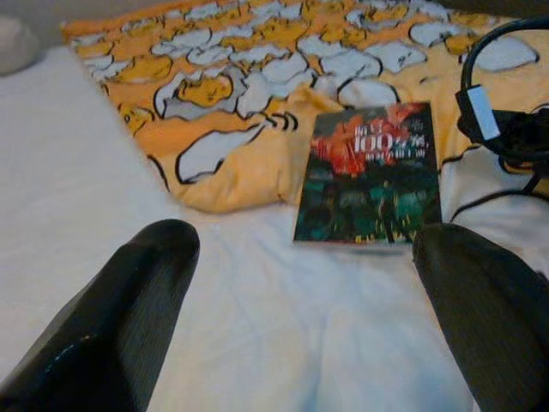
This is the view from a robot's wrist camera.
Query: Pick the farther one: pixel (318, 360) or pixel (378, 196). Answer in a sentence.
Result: Comparing pixel (378, 196) and pixel (318, 360), the more distant object is pixel (378, 196).
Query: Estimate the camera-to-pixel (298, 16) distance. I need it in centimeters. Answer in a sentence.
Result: The distance between the lens and pixel (298, 16) is 88.4 centimetres.
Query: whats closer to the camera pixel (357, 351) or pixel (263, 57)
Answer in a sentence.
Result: Weighing pixel (357, 351) against pixel (263, 57) for camera distance, the nearer is pixel (357, 351).
